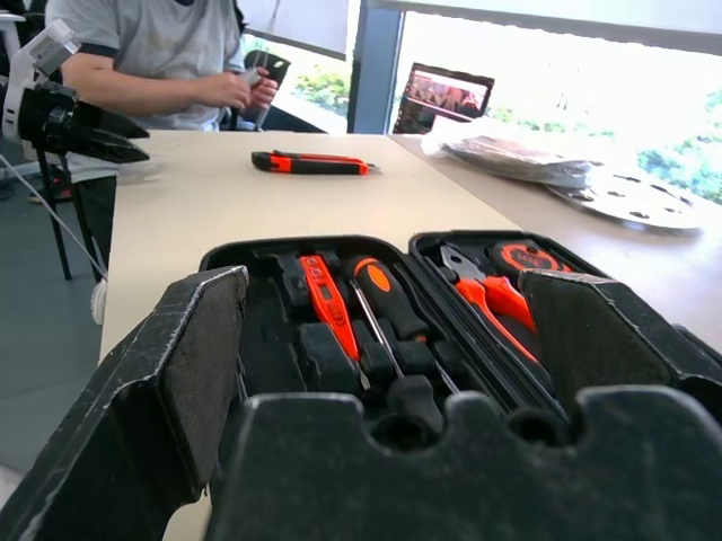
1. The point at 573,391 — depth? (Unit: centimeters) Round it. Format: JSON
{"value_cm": 8}
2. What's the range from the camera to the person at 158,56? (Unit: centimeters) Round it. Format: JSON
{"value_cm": 92}
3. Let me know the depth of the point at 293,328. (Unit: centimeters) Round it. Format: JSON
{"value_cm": 26}
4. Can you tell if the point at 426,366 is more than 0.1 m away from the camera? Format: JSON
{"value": true}
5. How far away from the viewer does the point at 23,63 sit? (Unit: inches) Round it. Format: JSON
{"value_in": 16}
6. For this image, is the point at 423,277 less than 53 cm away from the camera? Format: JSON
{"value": true}
